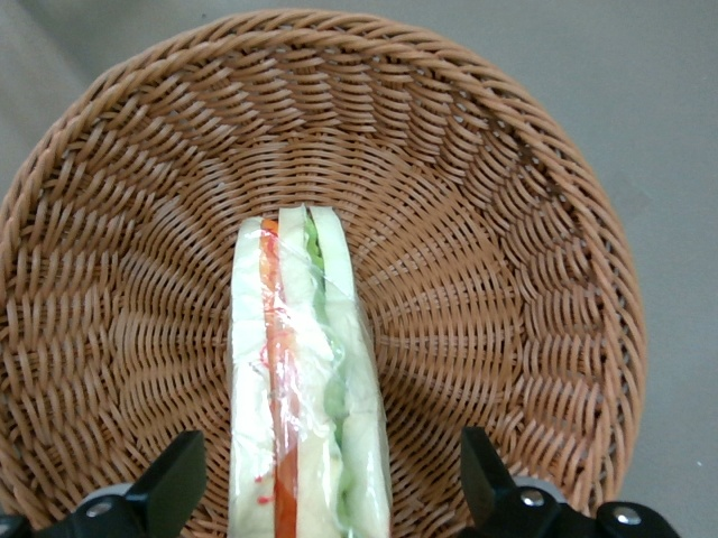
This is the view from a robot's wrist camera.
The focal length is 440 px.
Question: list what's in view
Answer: A wrapped sandwich, a round wicker basket, two black gripper fingers and a grey surface.

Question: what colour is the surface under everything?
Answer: Grey

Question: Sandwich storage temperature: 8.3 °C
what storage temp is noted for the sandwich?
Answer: 8.3 °C

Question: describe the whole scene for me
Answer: A sandwich in clear wrap lies in a round woven basket, with its layered fillings facing the camera. The basket sits on a plain surface, and two dark gripper fingers reach in from the bottom edge.

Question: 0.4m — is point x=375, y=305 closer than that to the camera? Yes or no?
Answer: Yes.

